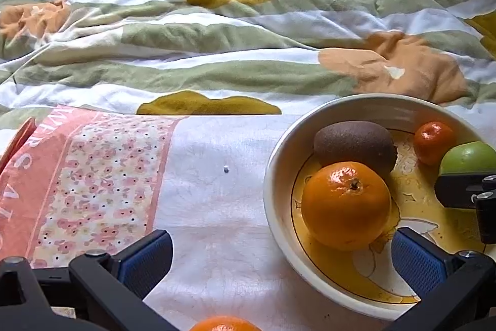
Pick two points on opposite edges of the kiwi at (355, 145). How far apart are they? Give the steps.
Actual size ≈ 6.5 cm
Edges: (314, 138), (396, 152)
Size in the image = sqrt((396 - 314)^2 + (152 - 138)^2) = 83 px
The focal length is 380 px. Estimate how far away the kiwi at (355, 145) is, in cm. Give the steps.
Distance from the camera = focal length * actual size / size in the image = 380 * 6.5 / 83 = 29.8 cm
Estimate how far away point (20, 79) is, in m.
0.720
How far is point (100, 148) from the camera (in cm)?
33.4
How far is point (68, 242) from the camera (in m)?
0.269
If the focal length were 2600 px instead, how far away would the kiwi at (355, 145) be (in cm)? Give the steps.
Distance from the camera = focal length * actual size / size in the image = 2600 * 6.5 / 83 = 203.6 cm
